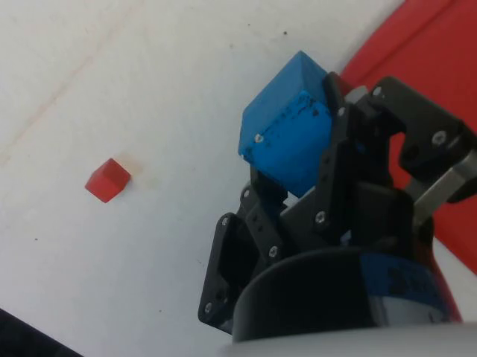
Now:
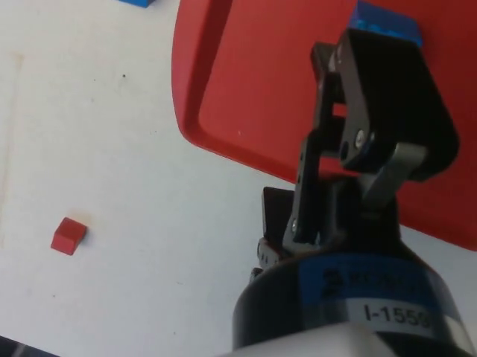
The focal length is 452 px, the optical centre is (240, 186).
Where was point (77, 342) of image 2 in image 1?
[31, 296]
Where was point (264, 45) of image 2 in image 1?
[449, 59]
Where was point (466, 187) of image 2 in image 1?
out of view
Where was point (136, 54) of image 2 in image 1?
[312, 16]
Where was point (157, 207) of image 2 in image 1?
[227, 180]
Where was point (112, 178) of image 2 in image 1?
[196, 134]
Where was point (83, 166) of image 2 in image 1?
[171, 111]
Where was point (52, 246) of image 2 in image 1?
[86, 186]
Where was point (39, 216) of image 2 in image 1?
[77, 146]
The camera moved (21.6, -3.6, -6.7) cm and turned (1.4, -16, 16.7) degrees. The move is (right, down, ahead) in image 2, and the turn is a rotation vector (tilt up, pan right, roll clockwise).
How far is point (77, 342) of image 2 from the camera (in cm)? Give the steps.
Match in image 1: (31, 296)
Lens distortion: small
With the camera's turn undone = (31, 296) rotated by (-1.4, 16, -16.7) degrees = (205, 334)
Disparity in x = 205 − 77 = 128 px
Pixels from centre = 205 − 240 = -35 px
Depth = (focal length × move right − pixels from centre × move ahead) / disparity = (452 × 21.6 − (-35) × (-6.7)) / 128 = (9763.2 − 234.5) / 128 = 9528.7 / 128 = 74.4 cm
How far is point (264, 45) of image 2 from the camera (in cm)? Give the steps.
Match in image 1: (449, 59)
Lens distortion: small
With the camera's turn undone = (449, 59) rotated by (-1.4, 16, -16.7) degrees = (569, -35)
Disparity in x = 569 − 264 = 305 px
Pixels from centre = 569 − 240 = 329 px
Depth = (focal length × move right − pixels from centre × move ahead) / disparity = (452 × 21.6 − 329 × (-6.7)) / 305 = (9763.2 − (-2204.3)) / 305 = 11967.5 / 305 = 39.2 cm
